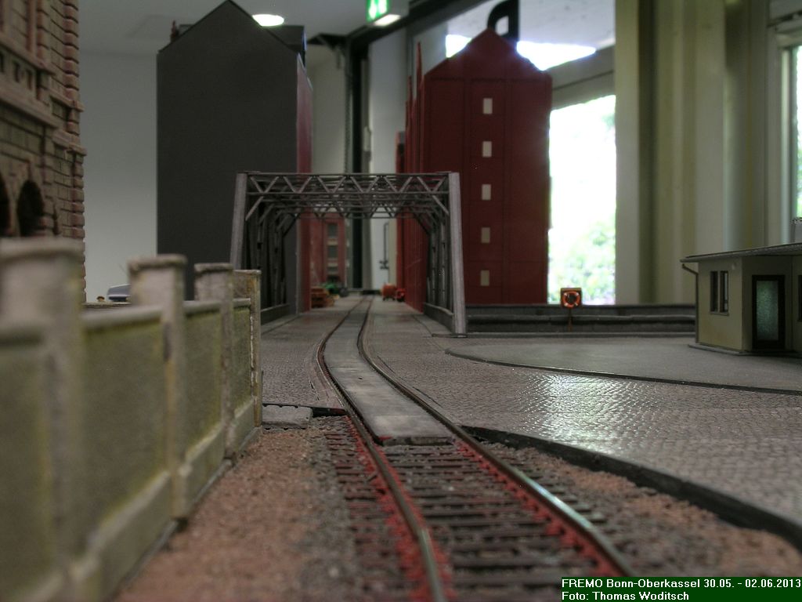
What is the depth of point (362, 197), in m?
0.732
